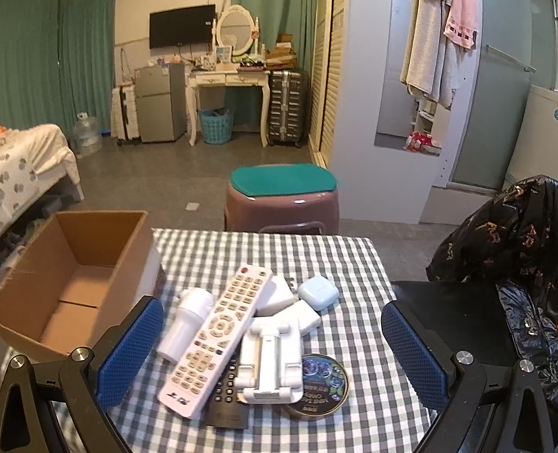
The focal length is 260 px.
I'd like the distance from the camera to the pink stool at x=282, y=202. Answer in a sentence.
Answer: The depth is 69.7 centimetres.
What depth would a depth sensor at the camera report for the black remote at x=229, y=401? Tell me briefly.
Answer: Somewhere near 22.6 centimetres.
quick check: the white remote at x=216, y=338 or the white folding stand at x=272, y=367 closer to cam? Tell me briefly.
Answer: Should be the white folding stand.
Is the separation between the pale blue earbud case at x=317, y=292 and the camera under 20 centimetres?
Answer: no
